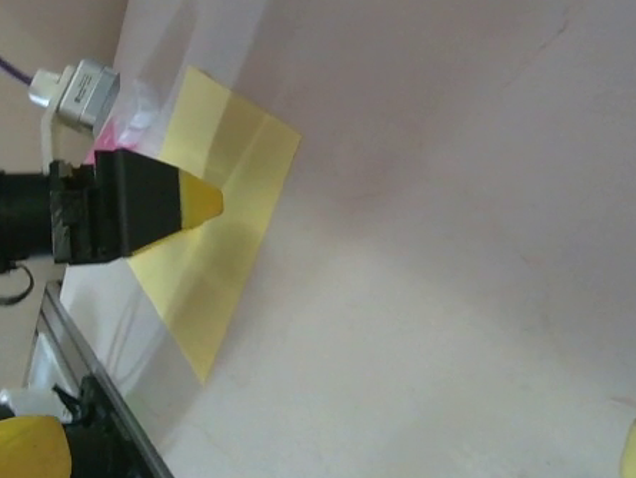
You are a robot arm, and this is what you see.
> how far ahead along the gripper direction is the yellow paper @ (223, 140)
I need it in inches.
14.0 inches
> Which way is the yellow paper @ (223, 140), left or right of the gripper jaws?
Left
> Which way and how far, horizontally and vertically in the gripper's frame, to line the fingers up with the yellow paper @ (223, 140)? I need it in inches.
3.7 inches to the left, then 2.0 inches down
